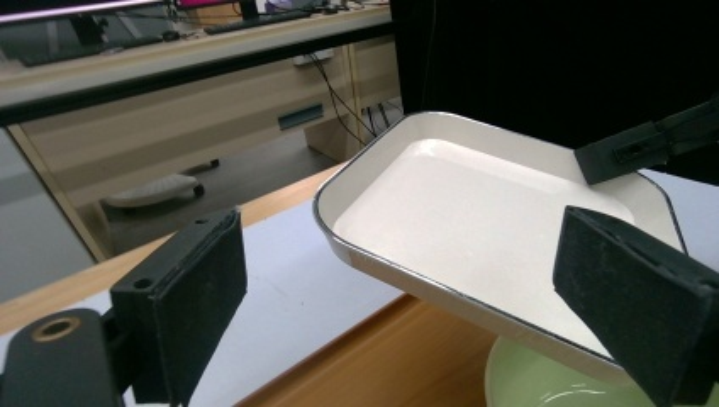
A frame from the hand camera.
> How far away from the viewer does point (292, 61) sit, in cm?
Roughly 139 centimeters.
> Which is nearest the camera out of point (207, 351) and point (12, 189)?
Point (207, 351) is nearer the lens.
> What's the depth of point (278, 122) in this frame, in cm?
Estimated at 146 centimeters.
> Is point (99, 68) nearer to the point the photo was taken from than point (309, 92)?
Yes.
